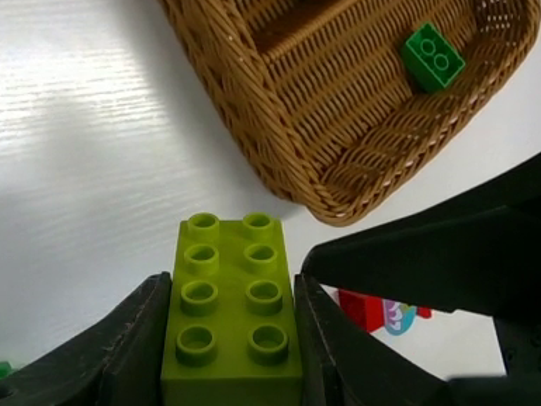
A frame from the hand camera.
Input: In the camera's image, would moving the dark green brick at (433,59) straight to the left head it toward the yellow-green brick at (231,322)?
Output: yes
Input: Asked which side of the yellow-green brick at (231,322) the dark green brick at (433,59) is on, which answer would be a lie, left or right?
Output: left
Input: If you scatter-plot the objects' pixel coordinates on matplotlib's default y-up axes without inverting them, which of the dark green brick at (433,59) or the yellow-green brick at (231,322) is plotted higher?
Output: the yellow-green brick
